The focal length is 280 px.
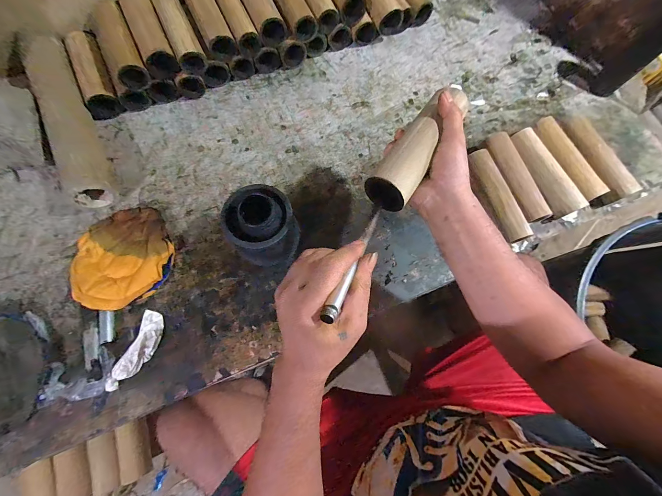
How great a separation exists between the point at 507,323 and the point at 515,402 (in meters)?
0.223

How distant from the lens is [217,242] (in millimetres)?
493

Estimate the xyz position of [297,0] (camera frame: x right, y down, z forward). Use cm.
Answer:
(-6.7, -49.1, 55.2)

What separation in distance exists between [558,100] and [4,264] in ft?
3.655

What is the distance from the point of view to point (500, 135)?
0.529m

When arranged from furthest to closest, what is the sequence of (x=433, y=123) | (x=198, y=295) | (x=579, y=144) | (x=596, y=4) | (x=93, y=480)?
(x=93, y=480), (x=596, y=4), (x=579, y=144), (x=198, y=295), (x=433, y=123)

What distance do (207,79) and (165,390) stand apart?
58.5 centimetres

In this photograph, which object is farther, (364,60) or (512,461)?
(364,60)

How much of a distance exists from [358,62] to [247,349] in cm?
63.8

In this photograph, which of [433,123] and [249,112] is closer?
[433,123]

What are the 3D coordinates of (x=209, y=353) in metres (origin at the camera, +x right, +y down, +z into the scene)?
(-0.190, 0.164, 0.432)

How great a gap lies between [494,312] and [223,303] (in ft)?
1.285

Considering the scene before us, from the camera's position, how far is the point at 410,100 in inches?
23.81

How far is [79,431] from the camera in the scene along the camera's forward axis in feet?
1.348

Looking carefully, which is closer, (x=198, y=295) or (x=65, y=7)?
(x=198, y=295)

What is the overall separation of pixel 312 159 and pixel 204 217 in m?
0.233

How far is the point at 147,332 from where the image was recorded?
1.414 feet

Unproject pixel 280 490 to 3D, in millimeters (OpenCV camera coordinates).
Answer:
(-46, 224, 257)

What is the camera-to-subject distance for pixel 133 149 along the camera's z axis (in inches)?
21.49

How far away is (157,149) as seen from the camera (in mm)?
552

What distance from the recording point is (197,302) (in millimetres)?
456

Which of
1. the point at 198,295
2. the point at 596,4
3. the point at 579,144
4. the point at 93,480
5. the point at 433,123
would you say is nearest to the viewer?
the point at 433,123

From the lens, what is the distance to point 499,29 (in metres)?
0.661
